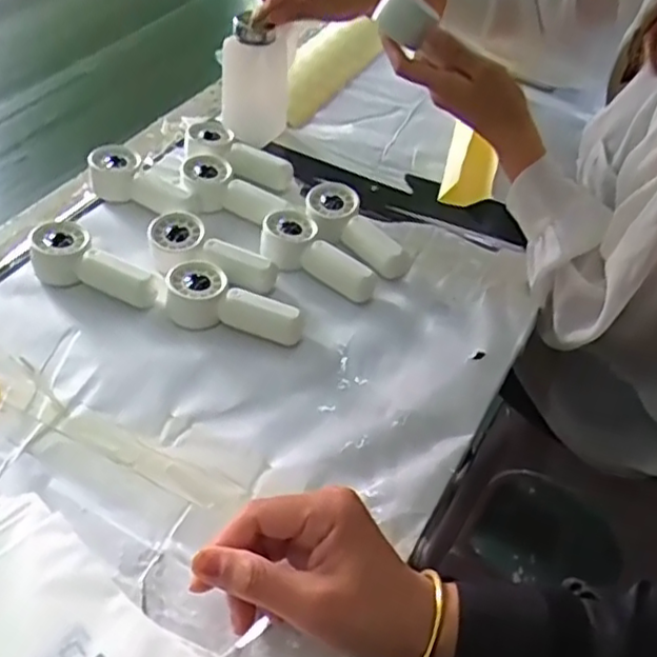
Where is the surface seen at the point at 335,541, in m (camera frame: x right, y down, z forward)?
(0.004, 0.109, 0.360)

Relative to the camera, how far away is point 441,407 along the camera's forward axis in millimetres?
519

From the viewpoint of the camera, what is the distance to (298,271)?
60.1cm

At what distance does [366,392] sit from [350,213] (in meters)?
0.183

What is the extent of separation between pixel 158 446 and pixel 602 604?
292mm

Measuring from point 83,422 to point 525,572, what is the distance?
964 mm

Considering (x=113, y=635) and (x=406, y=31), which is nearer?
(x=113, y=635)

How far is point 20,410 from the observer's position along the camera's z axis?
0.491 m

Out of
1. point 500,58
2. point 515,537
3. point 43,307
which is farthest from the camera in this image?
point 515,537

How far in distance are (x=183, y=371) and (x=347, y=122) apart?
0.395 meters

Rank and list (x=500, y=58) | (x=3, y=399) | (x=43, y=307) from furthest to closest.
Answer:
(x=500, y=58), (x=43, y=307), (x=3, y=399)

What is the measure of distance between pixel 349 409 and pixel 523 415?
1.348 feet

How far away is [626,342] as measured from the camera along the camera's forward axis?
570 mm

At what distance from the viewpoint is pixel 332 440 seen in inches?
19.65

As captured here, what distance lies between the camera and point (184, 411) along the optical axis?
505mm

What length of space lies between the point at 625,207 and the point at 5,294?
48.4cm

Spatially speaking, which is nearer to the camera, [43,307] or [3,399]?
[3,399]

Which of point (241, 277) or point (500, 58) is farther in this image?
point (500, 58)

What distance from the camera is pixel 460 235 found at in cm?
66.1

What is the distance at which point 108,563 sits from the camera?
1.377ft

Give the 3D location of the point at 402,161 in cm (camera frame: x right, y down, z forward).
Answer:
(7.8, -17.6, 74.1)

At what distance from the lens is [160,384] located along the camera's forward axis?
512 millimetres

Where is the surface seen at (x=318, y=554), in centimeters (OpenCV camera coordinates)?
(-0.5, 11.6, 36.1)
